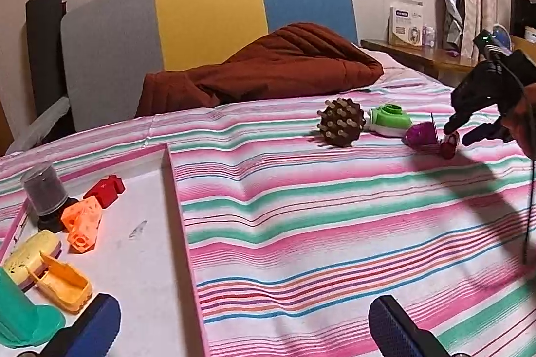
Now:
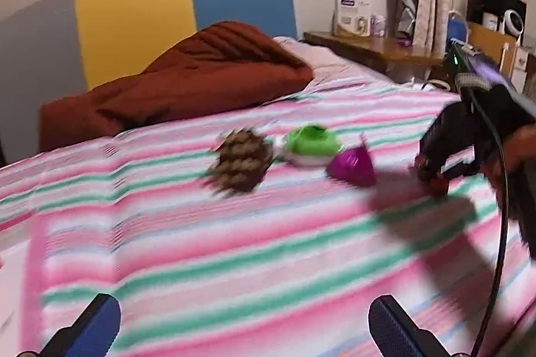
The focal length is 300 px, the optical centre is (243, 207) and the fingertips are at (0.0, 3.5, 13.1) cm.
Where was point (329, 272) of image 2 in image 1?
[416, 196]
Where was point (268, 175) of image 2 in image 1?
[360, 138]
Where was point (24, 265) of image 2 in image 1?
[159, 182]
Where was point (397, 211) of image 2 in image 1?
[460, 169]
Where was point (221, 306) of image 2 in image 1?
[342, 210]
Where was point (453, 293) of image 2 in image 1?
[502, 222]
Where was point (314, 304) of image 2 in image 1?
[410, 213]
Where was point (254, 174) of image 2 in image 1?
[352, 132]
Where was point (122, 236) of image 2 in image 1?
[247, 169]
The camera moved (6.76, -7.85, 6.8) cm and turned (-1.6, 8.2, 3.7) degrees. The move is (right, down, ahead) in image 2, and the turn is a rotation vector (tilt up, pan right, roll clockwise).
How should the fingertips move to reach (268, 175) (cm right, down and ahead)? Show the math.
Same point in image 1: (360, 138)
Lens distortion: too large to triangulate
Depth ≈ 32.9 cm
Right of the camera = (x − centre x) × depth ÷ focal length = (268 − 243) × 32.9 ÷ 300 = 2.7 cm
Down from the camera = (y − centre y) × depth ÷ focal length = (175 − 207) × 32.9 ÷ 300 = -3.5 cm
From the fingertips = (right, down, depth) − fingertips = (2.7, -3.5, 32.9) − (0.0, 3.5, 13.1) = (2.7, -7.0, 19.8) cm
Would the fingertips close on that exact spot? no
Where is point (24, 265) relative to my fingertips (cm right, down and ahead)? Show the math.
Same point in image 1: (159, 182)
Lens distortion: too large to triangulate
Depth ≈ 23.0 cm
Right of the camera ≈ -21.3 cm
Down from the camera ≈ 5.6 cm
From the fingertips = (right, down, depth) − fingertips = (-21.3, 5.6, 23.0) − (0.0, 3.5, 13.1) = (-21.3, 2.1, 9.9) cm
Would the fingertips close on that exact spot? no
